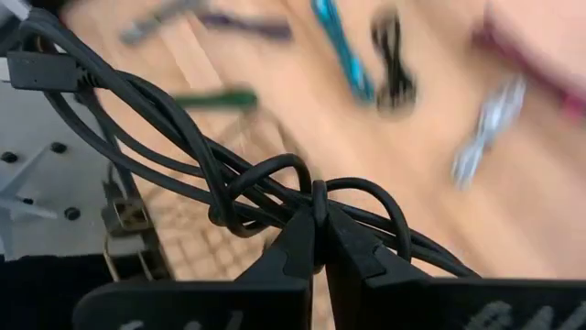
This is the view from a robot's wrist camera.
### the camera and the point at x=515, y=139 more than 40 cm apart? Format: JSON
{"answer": false}

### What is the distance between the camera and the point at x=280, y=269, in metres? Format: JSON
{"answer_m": 0.062}

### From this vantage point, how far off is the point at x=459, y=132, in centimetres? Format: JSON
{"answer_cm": 32.6}

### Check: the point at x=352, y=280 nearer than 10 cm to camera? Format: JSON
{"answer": true}

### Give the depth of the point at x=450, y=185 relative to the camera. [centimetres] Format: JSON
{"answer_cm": 32.3}

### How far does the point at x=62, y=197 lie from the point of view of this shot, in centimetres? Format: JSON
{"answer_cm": 160.0}

